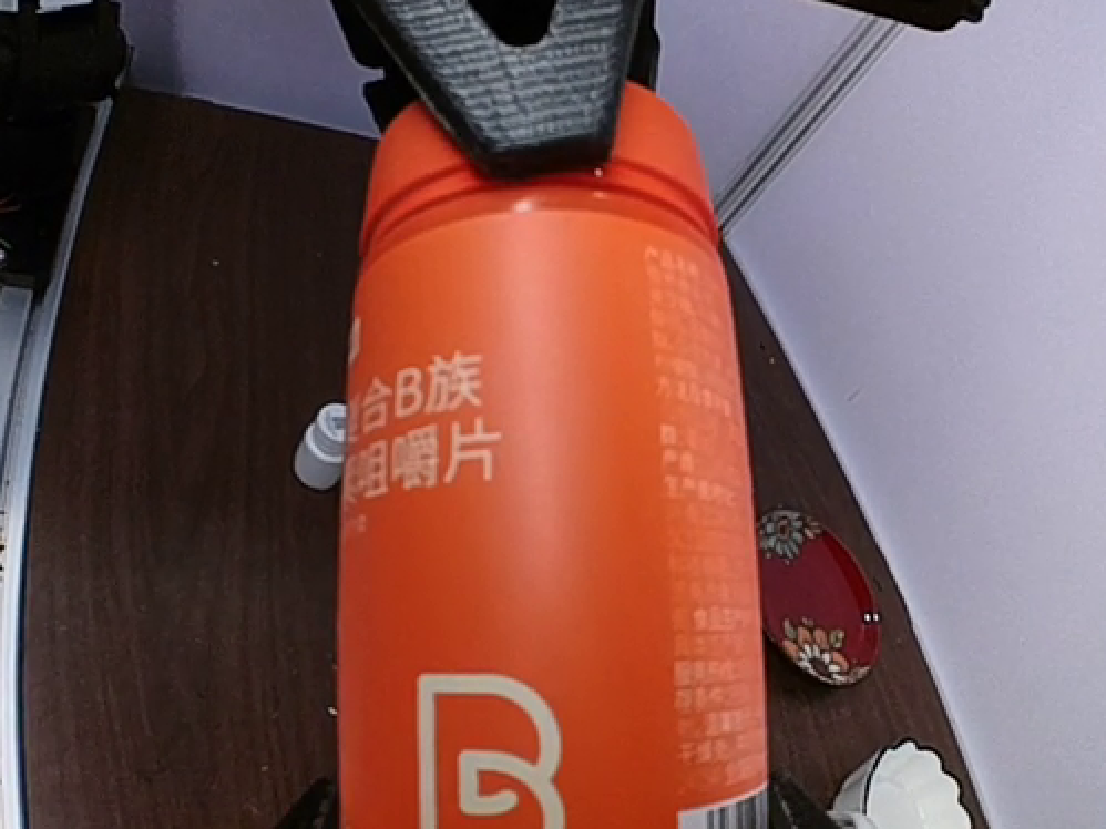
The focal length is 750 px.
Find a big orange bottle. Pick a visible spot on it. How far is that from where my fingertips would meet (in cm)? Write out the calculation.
Where the fingertips would meet: at (554, 813), depth: about 9.2 cm
Big orange bottle: at (555, 728), depth: about 6.5 cm
Forward = object depth - fingertip depth = 6.5 - 9.2 = -2.7 cm
Right of the fingertips: about 0.0 cm
Down from the fingertips: about -2.5 cm
Total distance = sqrt(forward^2 + right^2 + down^2) = sqrt((-2.7)^2 + 0.0^2 + (-2.5)^2) = 3.7 cm
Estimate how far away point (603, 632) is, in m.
0.07
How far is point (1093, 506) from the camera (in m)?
0.53
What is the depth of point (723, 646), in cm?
7.4
